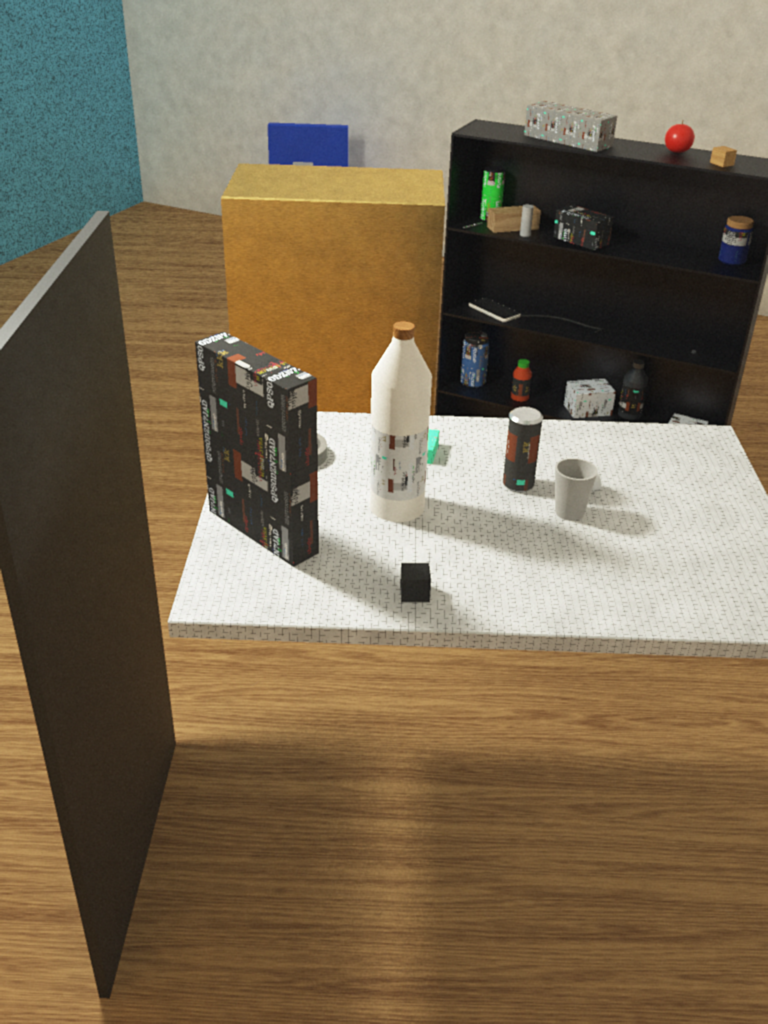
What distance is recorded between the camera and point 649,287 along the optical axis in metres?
2.678

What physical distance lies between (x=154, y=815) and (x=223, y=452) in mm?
1049

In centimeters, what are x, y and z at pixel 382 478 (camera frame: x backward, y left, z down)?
(-157.3, 0.2, -5.1)

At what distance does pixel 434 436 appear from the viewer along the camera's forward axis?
5.828 feet

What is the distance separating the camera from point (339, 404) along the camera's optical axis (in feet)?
10.907

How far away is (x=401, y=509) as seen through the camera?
5.236ft

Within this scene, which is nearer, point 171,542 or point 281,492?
point 281,492

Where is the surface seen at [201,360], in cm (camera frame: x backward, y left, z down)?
(-146.4, 26.0, -21.6)

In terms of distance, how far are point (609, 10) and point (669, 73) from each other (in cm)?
36.1

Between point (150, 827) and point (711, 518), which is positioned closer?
point (711, 518)

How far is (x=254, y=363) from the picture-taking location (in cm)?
140.2

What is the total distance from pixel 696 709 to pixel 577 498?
1189mm

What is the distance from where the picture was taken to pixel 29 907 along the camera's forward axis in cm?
204.8

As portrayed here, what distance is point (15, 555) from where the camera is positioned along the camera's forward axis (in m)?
1.340

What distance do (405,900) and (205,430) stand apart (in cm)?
110.7

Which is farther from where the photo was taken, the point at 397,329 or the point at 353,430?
the point at 353,430

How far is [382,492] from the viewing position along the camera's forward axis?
5.205ft
